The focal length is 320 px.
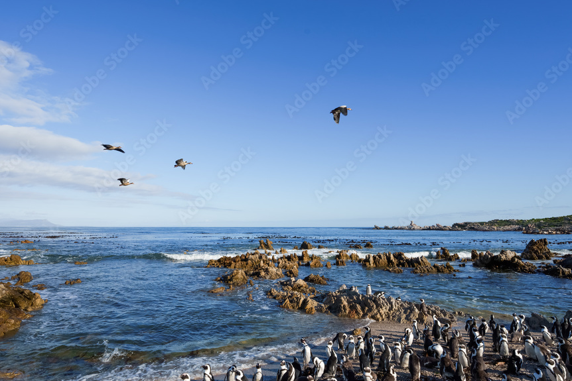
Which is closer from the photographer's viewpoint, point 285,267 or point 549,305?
point 549,305

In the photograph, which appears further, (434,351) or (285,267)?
(285,267)

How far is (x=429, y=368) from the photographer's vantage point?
31.3 feet

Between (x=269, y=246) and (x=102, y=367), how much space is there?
40443 millimetres

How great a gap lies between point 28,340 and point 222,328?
745 centimetres

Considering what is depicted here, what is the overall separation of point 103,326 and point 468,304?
19408 millimetres

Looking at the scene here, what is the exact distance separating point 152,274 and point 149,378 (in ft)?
71.5

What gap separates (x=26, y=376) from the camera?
926 cm

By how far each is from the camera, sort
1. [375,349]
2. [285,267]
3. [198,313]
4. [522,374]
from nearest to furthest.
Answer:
1. [522,374]
2. [375,349]
3. [198,313]
4. [285,267]

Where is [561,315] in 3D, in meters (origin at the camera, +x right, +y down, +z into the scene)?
(13.90, 6.36, 16.41)

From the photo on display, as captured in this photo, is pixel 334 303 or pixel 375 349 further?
pixel 334 303

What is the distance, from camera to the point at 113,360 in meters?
10.5

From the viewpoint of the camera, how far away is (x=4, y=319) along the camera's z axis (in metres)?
13.3

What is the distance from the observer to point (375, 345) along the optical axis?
12018 mm

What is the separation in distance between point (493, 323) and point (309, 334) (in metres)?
7.19

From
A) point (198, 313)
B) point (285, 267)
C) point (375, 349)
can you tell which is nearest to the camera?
point (375, 349)

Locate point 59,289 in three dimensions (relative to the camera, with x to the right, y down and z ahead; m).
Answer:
(-15.79, 6.98, 21.65)

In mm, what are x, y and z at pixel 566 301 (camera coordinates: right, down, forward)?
(17082, 6801, 19826)

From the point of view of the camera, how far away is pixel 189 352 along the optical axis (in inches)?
442

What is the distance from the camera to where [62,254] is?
43.4 meters

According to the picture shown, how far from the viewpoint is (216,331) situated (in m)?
13.4

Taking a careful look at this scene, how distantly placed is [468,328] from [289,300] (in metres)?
8.50

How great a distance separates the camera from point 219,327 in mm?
13981
